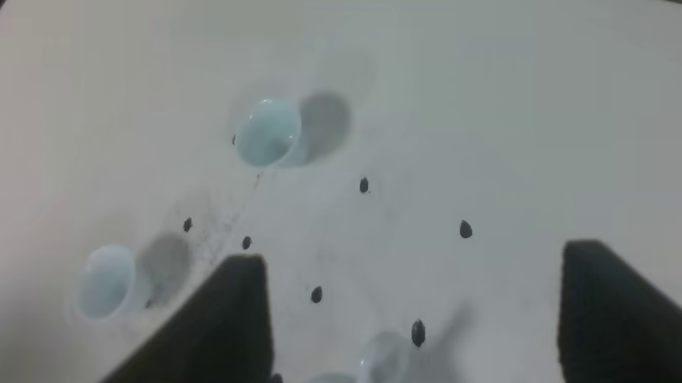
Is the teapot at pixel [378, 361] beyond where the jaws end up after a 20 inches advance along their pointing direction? No
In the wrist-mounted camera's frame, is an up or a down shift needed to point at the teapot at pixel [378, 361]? Down
